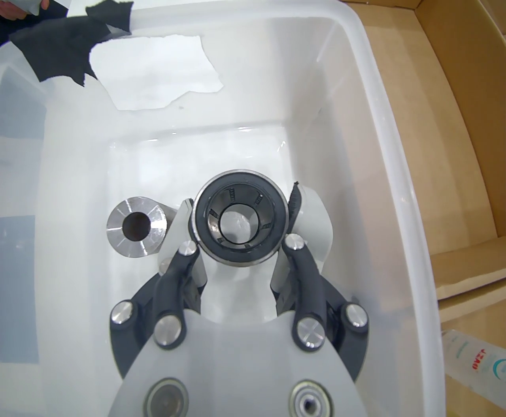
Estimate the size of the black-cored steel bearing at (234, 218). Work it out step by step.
Actual size ≈ 5.2 cm
Endpoints: (191, 218), (288, 218)
Size in pixels = 288 − 191 = 97 px
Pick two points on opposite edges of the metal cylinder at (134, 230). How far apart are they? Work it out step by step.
Actual size ≈ 3.7 cm
Endpoints: (123, 255), (150, 198)
Size in pixels = √((150 − 123)² + (255 − 198)²) = 63 px
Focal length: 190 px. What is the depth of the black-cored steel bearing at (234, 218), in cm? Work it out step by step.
Depth = focal length × actual size / size in pixels = 190 × 5.2 / 97 = 10.2 cm
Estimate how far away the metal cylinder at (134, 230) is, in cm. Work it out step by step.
Depth = focal length × actual size / size in pixels = 190 × 3.7 / 63 = 11.2 cm
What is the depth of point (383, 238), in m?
0.082
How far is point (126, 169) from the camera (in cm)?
17.2
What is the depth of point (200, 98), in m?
0.142
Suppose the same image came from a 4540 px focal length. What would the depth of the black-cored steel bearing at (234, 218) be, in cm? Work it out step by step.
Depth = focal length × actual size / size in pixels = 4540 × 5.2 / 97 = 243.4 cm
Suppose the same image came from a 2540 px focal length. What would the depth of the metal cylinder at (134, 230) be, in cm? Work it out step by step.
Depth = focal length × actual size / size in pixels = 2540 × 3.7 / 63 = 149.2 cm
